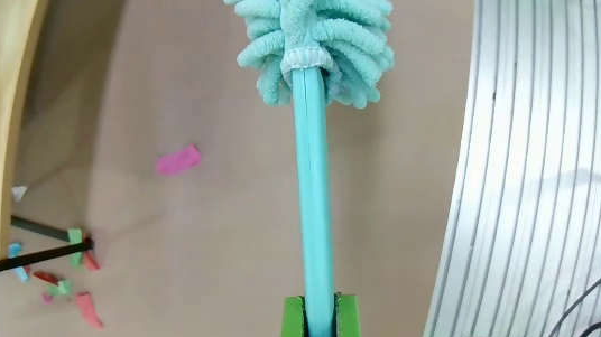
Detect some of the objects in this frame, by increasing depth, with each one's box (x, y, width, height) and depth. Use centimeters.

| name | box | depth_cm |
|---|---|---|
| pink paper piece | [156, 144, 45, 32] | 43.2 |
| green paper piece | [67, 228, 16, 40] | 45.0 |
| red paper piece | [83, 251, 17, 20] | 45.5 |
| pink paper piece | [75, 292, 28, 36] | 45.7 |
| green paper piece | [56, 280, 15, 16] | 46.2 |
| red paper piece | [33, 271, 26, 14] | 46.4 |
| white paper piece | [12, 186, 16, 17] | 47.0 |
| blue paper piece | [8, 243, 22, 39] | 47.1 |

